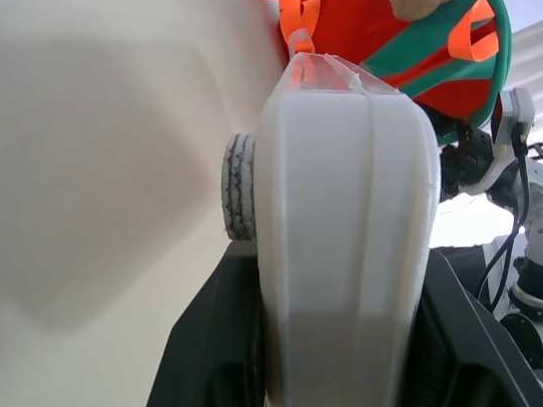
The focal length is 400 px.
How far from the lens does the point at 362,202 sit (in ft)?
0.19

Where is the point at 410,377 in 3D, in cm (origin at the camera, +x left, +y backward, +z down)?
(-2.3, -6.3, 2.9)

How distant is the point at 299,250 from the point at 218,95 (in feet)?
0.69

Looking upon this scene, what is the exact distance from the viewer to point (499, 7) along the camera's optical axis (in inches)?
13.61

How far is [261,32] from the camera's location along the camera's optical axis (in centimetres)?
36.9

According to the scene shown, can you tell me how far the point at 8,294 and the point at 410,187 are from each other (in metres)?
0.12

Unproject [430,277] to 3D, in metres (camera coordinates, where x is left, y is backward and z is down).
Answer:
(-0.027, -0.065, 0.012)

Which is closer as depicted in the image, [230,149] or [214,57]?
[230,149]

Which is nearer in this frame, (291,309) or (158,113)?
(291,309)

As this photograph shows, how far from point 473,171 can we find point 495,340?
0.37 metres

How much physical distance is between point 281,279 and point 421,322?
0.02 meters

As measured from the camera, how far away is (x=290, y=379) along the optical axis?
64 millimetres

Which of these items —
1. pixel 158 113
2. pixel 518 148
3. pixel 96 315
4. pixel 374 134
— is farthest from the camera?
pixel 518 148

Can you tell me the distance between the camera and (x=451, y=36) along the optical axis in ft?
1.18

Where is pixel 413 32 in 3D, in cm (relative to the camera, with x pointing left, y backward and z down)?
(-14.6, -40.0, -17.6)

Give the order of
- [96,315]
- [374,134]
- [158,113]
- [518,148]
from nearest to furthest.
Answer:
[374,134] < [96,315] < [158,113] < [518,148]

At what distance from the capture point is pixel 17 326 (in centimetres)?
11.7

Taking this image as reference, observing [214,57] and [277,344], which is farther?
[214,57]

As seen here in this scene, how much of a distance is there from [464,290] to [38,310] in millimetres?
120

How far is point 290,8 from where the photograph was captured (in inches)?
16.21

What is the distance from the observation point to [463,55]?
358mm

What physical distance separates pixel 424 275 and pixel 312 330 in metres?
0.02

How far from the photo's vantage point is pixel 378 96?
60mm
